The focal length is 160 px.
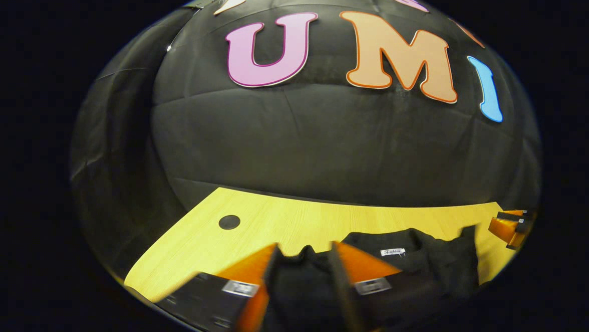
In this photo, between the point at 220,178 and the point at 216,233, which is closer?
the point at 216,233

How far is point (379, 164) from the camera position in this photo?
13.70 inches

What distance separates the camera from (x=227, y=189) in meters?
0.430

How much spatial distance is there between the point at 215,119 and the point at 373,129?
0.430 m

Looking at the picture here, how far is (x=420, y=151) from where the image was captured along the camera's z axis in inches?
12.60

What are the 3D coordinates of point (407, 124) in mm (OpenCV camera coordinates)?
(274, -118, 304)

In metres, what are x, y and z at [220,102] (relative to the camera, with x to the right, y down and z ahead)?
(-0.219, -0.209, 0.392)

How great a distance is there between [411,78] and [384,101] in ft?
0.360

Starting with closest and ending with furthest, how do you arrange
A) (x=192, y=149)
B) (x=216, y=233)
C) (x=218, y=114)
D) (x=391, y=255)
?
(x=391, y=255) < (x=216, y=233) < (x=218, y=114) < (x=192, y=149)

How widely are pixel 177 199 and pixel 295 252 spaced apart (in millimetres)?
675

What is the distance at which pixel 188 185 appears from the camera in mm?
536

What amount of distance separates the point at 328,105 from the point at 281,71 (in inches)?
6.04

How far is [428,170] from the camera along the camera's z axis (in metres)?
0.324

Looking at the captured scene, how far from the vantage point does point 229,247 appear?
233 mm

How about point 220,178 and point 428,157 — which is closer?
point 428,157

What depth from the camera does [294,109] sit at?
348 mm

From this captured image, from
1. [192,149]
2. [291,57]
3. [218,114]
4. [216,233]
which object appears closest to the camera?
[216,233]

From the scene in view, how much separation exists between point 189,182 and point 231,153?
27.4 cm

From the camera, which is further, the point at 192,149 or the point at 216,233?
the point at 192,149

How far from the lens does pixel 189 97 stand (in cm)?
41.1

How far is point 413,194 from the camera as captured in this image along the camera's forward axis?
35.8 cm

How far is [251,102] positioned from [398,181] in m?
0.453

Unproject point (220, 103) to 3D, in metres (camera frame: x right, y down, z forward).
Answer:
(-0.219, -0.206, 0.394)
